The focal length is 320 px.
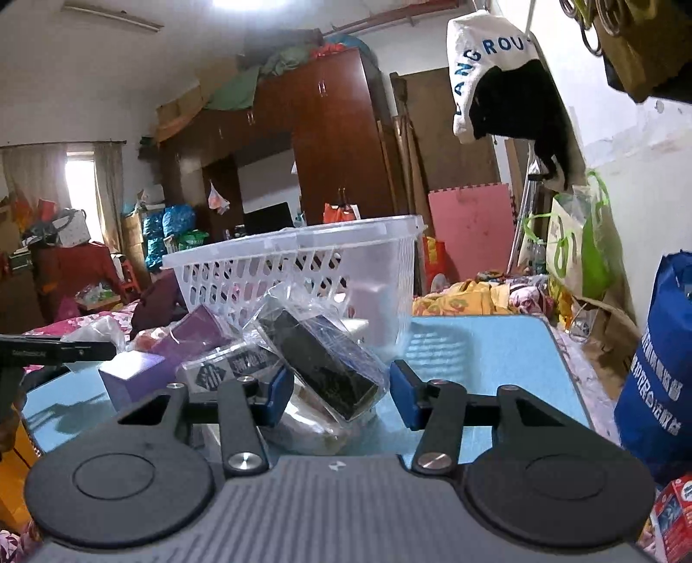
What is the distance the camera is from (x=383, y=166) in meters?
2.344

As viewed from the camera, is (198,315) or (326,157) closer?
(198,315)

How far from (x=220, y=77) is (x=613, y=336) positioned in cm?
370.5

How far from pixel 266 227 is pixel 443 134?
1933mm

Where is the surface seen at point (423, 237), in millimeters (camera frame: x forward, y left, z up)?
(2544, -653, 433)

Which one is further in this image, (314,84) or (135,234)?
(135,234)

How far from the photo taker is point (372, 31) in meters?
2.482

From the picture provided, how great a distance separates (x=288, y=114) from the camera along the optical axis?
251.0 cm

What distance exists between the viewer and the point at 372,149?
2339 mm

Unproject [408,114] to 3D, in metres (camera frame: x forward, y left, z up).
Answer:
(2.595, -0.601, 1.610)

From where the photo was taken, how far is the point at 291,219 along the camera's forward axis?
307.9 centimetres

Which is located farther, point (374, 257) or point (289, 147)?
point (289, 147)

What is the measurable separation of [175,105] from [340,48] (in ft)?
6.962

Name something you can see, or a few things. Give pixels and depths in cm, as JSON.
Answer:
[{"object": "table", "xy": [485, 347], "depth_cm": 29.2}, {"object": "dark box", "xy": [322, 364], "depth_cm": 12.9}, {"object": "basket", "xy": [294, 269], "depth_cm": 27.0}, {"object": "grey printed carton", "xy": [229, 368], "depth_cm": 20.0}, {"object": "purple box", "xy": [134, 375], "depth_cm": 17.4}]

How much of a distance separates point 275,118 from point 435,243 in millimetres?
1794

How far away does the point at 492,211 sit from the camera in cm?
246.5

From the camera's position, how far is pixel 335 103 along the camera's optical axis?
233.2 centimetres

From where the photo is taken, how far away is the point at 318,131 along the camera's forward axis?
8.064 ft
